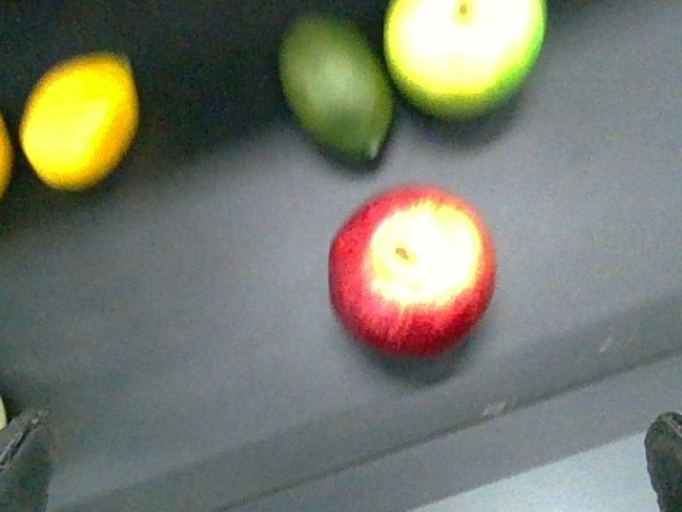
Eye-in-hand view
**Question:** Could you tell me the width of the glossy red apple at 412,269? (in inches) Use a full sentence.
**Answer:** The glossy red apple at 412,269 is roughly 3 inches across.

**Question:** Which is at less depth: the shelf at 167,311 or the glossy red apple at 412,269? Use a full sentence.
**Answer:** Comparing the shelf at 167,311 and the glossy red apple at 412,269, the smaller distance from the camera belongs to the glossy red apple.

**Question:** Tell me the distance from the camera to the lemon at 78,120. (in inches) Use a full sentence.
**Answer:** The lemon at 78,120 has a depth from the camera of 16 inches.

